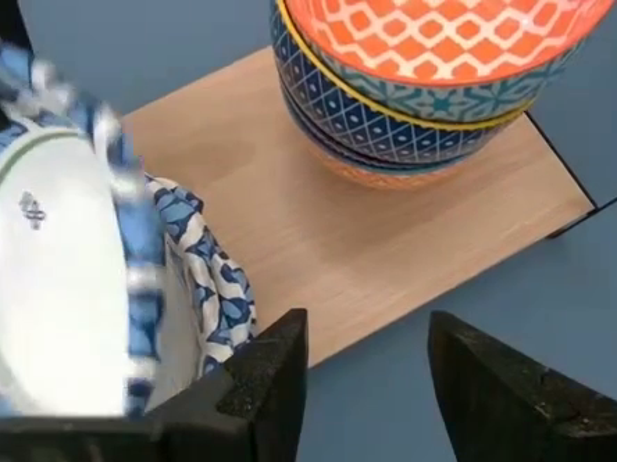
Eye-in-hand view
You point straight at the top bowl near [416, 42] after moving 17 mm to the right and 68 mm up.
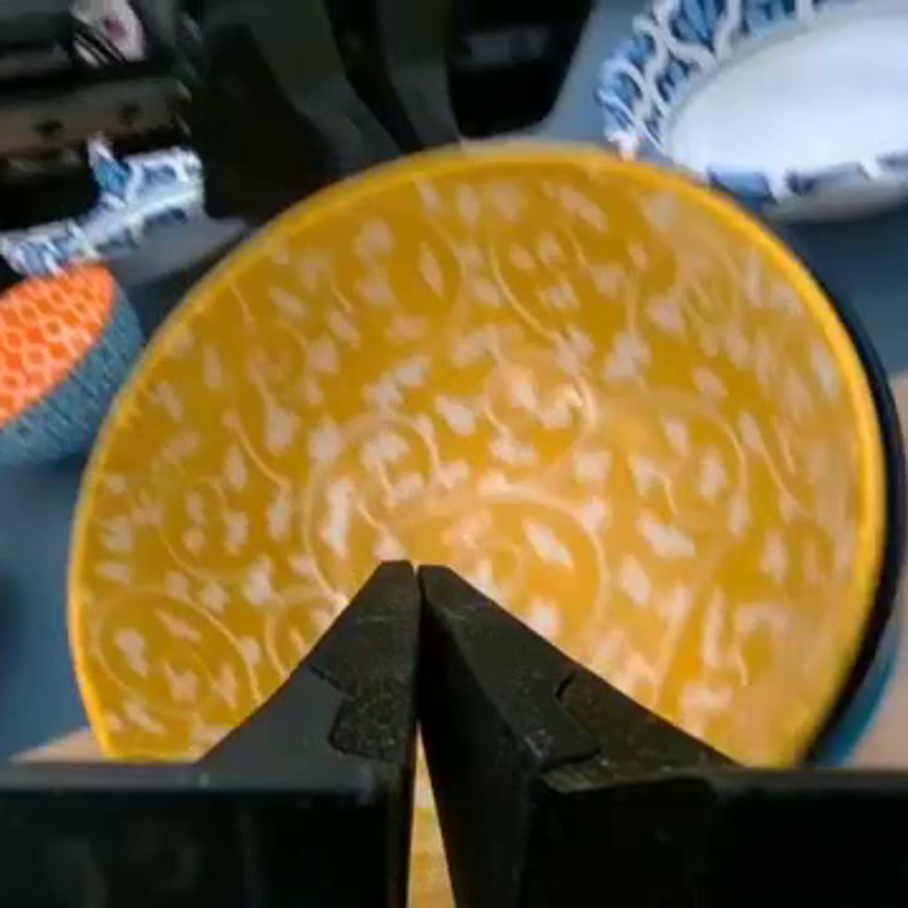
You point straight at the top bowl near [440, 324] after moving 8 mm to the right and 25 mm up.
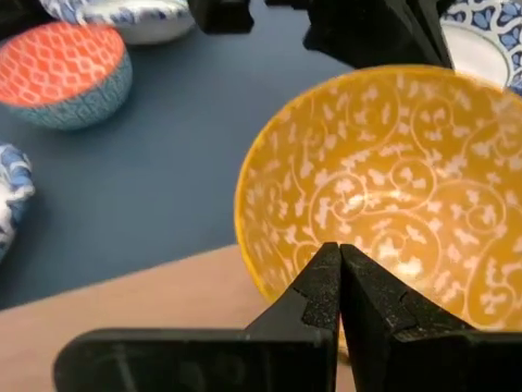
You point straight at the orange-lined bowl near [57, 74] after moving 269 mm to the left and 48 mm up.
